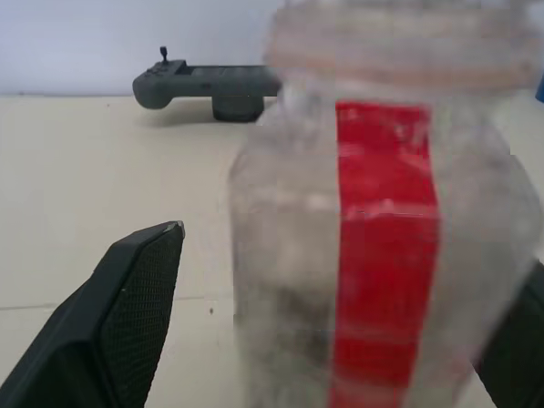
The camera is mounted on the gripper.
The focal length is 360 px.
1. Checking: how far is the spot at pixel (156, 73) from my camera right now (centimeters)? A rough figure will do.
40
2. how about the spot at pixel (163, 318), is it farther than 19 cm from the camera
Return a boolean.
false
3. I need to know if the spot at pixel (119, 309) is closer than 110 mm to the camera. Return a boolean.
true
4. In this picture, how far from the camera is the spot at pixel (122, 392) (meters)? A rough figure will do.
0.06
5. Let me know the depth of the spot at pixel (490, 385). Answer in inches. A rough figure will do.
3
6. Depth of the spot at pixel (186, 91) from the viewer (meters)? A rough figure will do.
0.40
